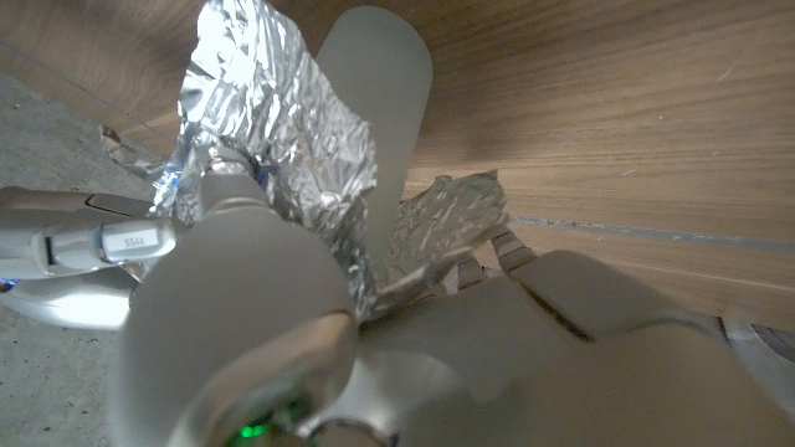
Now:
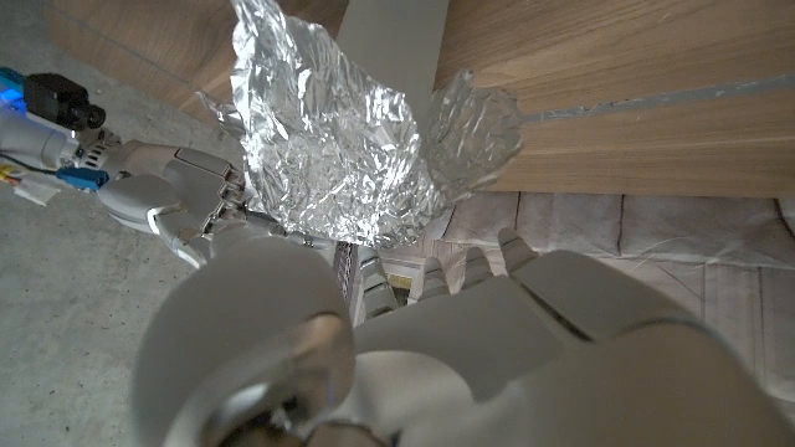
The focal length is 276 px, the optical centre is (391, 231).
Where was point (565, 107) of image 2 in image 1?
[529, 216]
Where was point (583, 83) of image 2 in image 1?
[546, 203]
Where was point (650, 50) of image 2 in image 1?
[613, 193]
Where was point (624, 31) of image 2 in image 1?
[588, 173]
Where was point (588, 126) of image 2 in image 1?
[550, 234]
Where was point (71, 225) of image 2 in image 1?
out of view
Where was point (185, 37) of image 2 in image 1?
[120, 76]
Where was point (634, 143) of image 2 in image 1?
[593, 255]
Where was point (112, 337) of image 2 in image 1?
out of view
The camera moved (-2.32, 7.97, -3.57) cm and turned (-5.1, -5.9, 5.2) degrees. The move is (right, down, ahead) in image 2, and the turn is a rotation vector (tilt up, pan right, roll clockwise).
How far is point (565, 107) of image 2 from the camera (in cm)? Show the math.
Same point in image 1: (529, 216)
Lens distortion: small, but non-square pixels can throw off triangulation
Depth ≈ 33.7 cm
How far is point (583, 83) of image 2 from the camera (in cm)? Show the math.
Same point in image 1: (546, 203)
Lens distortion: small, but non-square pixels can throw off triangulation
Depth ≈ 29.6 cm
